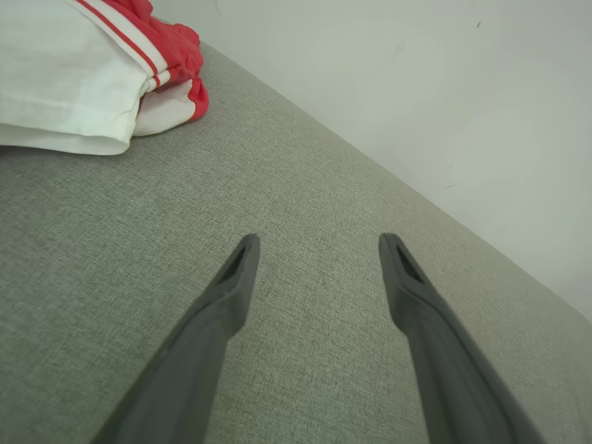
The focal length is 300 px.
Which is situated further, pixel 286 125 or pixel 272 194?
pixel 286 125

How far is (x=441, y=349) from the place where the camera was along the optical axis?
6.4cm

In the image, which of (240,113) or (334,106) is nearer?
(240,113)

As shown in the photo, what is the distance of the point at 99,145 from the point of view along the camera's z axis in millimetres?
170

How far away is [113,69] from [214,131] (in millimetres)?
91

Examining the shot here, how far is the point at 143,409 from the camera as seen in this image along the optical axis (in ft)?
0.183

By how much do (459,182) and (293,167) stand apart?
1.490 feet

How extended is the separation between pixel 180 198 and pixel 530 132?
0.605 meters

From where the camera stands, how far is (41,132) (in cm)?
15.6

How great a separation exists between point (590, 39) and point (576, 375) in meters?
0.493

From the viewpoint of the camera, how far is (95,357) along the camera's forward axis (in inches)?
5.17

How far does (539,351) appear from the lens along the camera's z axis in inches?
11.88

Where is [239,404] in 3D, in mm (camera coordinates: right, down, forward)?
(-27, 88, 146)

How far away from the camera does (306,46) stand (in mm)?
499

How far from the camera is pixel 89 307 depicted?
13.8cm

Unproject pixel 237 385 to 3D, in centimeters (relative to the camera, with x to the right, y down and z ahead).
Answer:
(-2.9, 8.0, 14.9)

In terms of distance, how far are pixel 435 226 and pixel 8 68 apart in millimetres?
391

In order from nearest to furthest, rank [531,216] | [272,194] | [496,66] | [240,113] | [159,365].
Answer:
[159,365] → [272,194] → [240,113] → [496,66] → [531,216]

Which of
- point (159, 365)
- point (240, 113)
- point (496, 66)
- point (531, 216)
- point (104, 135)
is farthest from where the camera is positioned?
point (531, 216)

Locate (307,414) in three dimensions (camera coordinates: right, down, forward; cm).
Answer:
(0.6, 10.0, 15.6)

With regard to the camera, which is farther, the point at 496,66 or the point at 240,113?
the point at 496,66

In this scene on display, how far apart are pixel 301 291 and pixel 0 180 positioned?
0.168m

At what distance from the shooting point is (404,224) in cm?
31.7
